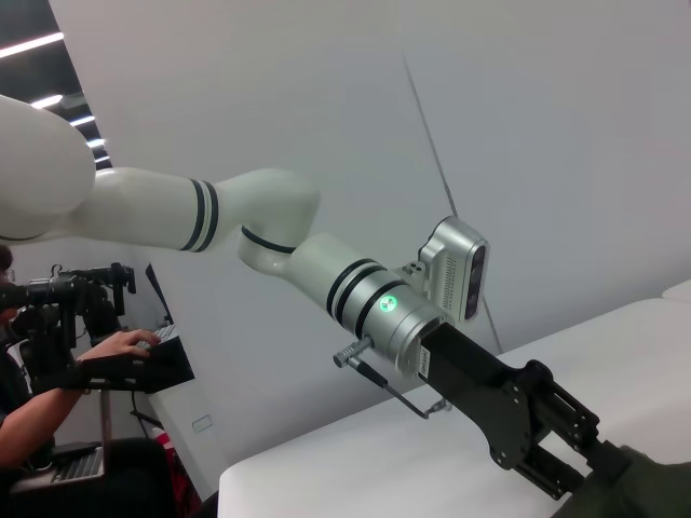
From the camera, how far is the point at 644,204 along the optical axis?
915mm

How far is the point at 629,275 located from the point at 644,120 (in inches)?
8.44

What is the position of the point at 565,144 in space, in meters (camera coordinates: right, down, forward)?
(0.292, -0.161, 0.900)

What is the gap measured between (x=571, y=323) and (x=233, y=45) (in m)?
0.59

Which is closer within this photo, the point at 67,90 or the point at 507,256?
the point at 507,256

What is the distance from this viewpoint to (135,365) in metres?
1.75

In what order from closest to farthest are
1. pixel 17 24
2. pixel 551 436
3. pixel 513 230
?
pixel 551 436
pixel 513 230
pixel 17 24

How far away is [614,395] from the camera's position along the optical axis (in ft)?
1.98

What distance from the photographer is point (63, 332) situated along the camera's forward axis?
1571 millimetres

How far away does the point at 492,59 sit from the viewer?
2.890ft

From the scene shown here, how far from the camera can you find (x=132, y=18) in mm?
811

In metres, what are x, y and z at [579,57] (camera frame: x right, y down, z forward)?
(0.307, -0.275, 0.890)

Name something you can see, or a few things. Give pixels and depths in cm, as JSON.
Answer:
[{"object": "seated person", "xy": [41, 424], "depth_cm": 149.9}]

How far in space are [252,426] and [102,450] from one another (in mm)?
799

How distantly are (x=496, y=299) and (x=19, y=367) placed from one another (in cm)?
116.8

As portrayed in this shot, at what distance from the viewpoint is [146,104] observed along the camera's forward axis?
0.82m

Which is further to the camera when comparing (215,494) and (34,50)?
(34,50)

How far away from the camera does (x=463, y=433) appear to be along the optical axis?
639 mm
